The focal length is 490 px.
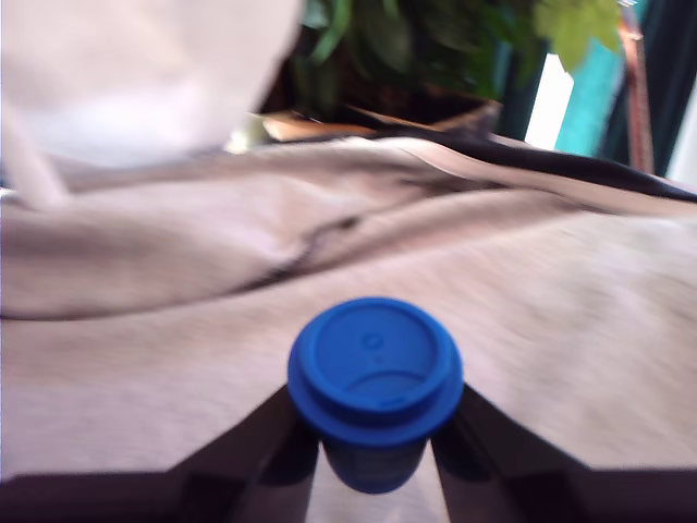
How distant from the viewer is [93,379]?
0.217 m

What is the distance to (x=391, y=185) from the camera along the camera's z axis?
0.329m

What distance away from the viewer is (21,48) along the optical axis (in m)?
0.217

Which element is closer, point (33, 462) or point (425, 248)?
point (33, 462)

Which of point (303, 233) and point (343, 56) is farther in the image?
point (343, 56)

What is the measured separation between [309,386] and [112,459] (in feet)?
0.461

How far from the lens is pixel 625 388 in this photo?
0.215 m

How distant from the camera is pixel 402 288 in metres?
0.273

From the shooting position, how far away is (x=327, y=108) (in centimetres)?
45.5

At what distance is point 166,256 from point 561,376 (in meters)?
0.198

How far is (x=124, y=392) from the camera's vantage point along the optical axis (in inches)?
8.34

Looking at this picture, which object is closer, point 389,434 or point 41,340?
point 389,434

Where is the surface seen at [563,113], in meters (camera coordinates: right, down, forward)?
(0.438, -0.303, 1.029)

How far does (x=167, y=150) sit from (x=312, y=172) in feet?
0.296

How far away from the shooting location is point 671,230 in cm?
27.3

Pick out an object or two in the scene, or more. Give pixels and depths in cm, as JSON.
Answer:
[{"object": "blue coffee capsule", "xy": [376, 376], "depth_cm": 8.7}]

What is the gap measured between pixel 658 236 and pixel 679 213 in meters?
0.027

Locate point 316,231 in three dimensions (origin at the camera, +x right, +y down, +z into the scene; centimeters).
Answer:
(-2.2, -1.7, 29.8)
